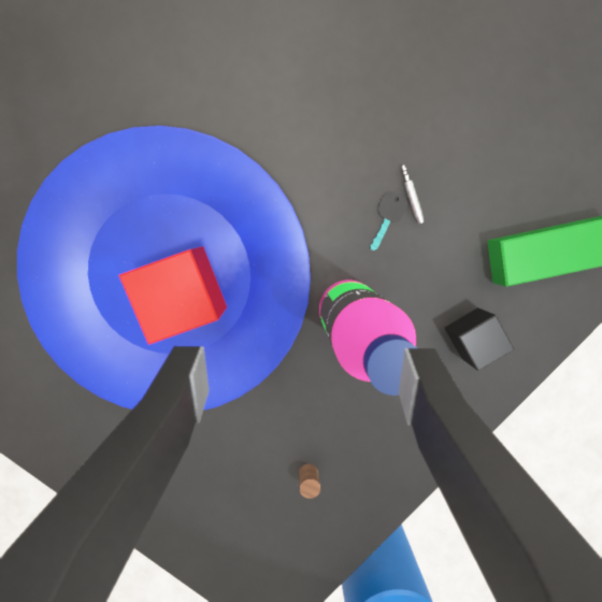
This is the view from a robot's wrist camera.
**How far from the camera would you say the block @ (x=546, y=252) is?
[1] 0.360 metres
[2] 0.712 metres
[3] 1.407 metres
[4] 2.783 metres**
1

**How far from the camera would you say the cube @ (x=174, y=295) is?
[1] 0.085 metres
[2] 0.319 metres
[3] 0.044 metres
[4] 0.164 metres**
2

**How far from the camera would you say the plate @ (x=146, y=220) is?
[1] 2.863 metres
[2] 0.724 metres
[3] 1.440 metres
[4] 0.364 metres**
4

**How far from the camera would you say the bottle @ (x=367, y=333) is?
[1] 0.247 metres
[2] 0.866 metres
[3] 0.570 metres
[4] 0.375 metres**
1

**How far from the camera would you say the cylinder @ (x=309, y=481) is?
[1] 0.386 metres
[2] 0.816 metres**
1

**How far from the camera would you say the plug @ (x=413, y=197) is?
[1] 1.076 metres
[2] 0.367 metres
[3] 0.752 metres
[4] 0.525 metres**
2

